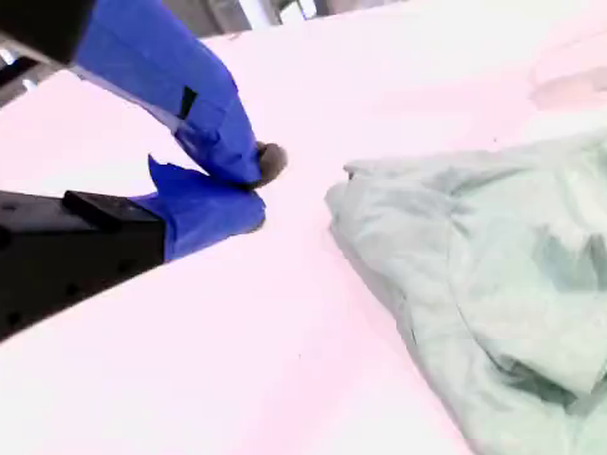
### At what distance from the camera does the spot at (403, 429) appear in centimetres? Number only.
16

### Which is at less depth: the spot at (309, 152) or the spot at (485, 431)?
spot at (485, 431)

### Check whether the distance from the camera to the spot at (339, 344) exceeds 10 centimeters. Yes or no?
Yes.

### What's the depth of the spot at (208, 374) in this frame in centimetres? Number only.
21

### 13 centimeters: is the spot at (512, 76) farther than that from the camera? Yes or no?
Yes.

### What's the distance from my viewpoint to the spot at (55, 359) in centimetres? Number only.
26

